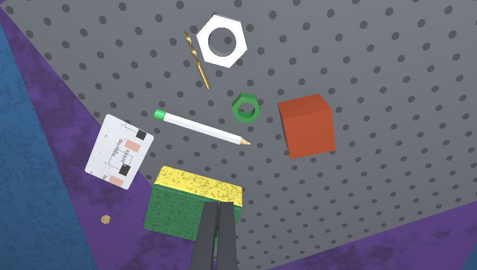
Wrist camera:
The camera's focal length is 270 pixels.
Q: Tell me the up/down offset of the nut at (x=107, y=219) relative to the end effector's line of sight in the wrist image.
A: A correction of 130 mm down.
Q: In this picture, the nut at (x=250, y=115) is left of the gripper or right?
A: The answer is right.
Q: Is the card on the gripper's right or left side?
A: It's left for the card.
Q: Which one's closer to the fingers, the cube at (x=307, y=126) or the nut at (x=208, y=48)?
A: The closer one is the cube.
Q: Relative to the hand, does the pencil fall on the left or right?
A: From what I can see, left.
